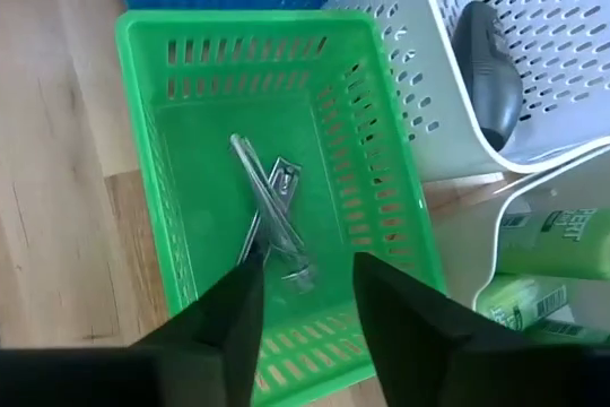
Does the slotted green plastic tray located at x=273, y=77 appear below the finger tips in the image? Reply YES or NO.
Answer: NO
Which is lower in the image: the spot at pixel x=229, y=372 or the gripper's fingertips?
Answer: the spot at pixel x=229, y=372
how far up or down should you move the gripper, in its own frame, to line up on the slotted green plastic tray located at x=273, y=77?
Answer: 5.0 centimeters up
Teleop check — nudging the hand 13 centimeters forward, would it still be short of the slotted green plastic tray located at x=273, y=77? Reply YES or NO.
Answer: NO
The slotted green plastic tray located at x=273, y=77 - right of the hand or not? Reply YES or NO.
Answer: NO
